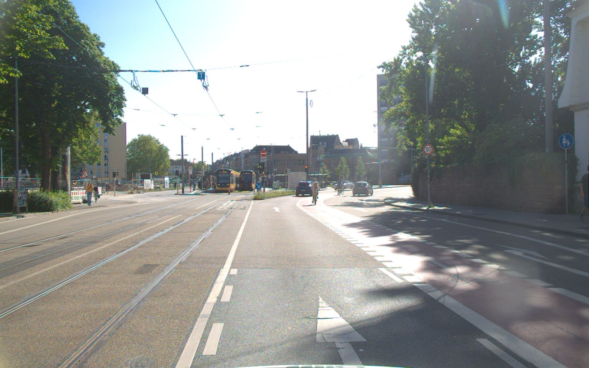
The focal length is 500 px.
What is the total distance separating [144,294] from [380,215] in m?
17.9

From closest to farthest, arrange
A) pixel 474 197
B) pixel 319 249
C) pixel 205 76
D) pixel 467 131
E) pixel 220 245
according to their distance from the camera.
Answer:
pixel 319 249 < pixel 220 245 < pixel 205 76 < pixel 474 197 < pixel 467 131

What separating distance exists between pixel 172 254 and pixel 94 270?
1.96 m

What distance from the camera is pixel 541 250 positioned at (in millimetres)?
11417

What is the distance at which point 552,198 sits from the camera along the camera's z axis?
2121 cm

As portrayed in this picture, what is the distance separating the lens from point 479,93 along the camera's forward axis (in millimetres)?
33749

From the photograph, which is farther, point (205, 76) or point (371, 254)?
point (205, 76)

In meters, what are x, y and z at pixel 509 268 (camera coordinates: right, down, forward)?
(3.77, 1.50, 8.91)

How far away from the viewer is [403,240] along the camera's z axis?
13.4 meters

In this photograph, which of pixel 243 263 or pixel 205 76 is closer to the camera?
pixel 243 263

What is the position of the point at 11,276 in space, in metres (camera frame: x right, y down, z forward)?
(-4.92, 1.55, 8.47)

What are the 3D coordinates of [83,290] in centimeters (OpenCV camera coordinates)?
(-314, 153, 722)

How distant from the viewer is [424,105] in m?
35.0

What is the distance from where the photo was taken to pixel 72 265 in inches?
373

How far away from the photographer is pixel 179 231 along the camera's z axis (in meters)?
15.9

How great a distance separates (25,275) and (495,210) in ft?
70.6

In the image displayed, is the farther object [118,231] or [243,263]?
[118,231]

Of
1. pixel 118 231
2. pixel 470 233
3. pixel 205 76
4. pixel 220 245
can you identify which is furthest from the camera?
pixel 205 76

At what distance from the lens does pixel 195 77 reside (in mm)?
20427

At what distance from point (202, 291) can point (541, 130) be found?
25.5 m

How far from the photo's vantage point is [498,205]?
26060 mm

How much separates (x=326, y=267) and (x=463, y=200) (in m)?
23.4

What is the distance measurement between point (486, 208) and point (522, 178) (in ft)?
10.1
